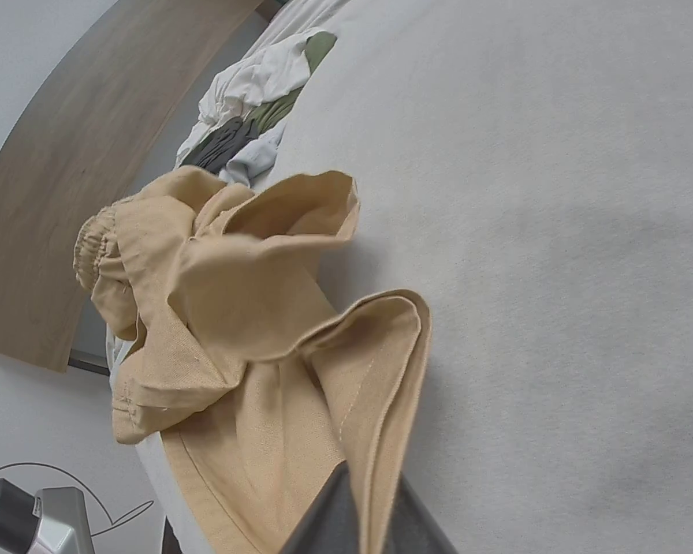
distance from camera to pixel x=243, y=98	418 millimetres
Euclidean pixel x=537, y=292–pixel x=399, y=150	124 millimetres
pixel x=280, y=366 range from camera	137 millimetres
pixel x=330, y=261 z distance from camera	185 millimetres
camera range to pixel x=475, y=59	166 millimetres
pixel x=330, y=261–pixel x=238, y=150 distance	242 millimetres
